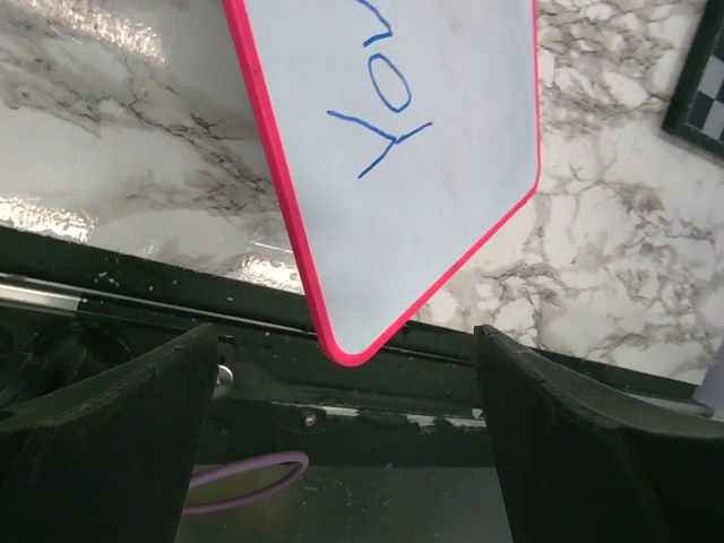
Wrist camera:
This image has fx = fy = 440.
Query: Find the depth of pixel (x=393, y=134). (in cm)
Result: It's about 21.9 cm away.
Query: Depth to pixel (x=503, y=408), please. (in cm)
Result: Somewhere near 11.8 cm.
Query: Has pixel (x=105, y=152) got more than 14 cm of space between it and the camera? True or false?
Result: true
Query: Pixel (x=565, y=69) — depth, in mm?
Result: Depth: 414 mm.
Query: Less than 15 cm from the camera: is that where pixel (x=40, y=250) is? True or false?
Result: false
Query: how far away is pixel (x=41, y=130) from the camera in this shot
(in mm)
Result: The camera is 263 mm from pixel (x=41, y=130).
